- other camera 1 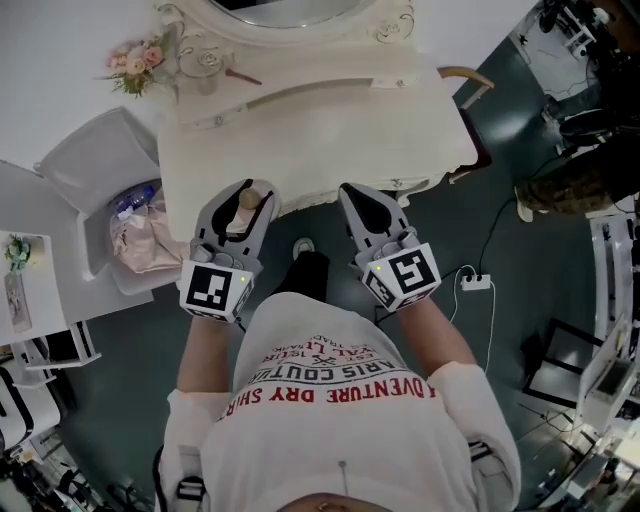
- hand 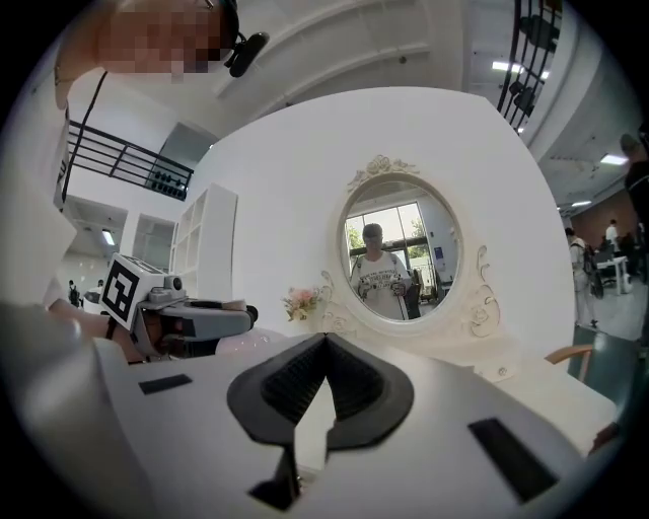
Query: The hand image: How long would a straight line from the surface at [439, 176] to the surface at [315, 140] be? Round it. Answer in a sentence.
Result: From the surface at [439, 176] to the surface at [315, 140] it is 29 inches.
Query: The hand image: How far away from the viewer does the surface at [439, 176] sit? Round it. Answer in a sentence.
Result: The distance between the lens and the surface at [439, 176] is 19 inches.
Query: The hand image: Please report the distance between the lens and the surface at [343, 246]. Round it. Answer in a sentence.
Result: Seen from the camera, the surface at [343, 246] lies at a depth of 26 inches.
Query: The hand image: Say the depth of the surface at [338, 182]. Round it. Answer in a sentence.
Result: The picture puts the surface at [338, 182] at a depth of 27 inches.
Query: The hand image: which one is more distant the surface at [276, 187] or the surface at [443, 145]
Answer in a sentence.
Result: Comparing the surface at [276, 187] with the surface at [443, 145], the object at greater depth is the surface at [276, 187].
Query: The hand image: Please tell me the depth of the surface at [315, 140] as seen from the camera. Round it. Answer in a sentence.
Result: Relative to the camera, the surface at [315, 140] sits at a depth of 32 inches.
